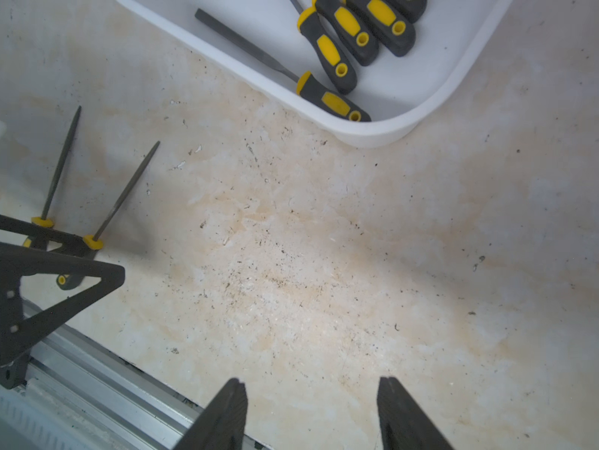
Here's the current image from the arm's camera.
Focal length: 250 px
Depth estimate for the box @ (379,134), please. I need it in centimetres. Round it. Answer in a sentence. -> The distance between the lens and the box @ (379,134) is 12 centimetres.
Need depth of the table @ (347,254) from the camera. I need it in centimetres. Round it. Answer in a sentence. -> The distance from the camera to the table @ (347,254) is 19 centimetres.
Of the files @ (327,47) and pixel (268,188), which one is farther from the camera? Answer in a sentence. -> Measured from the camera, the farther of pixel (268,188) and the files @ (327,47) is pixel (268,188).
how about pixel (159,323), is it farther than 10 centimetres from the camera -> Yes.
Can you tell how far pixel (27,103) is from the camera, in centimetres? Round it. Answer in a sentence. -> The depth of pixel (27,103) is 29 centimetres.
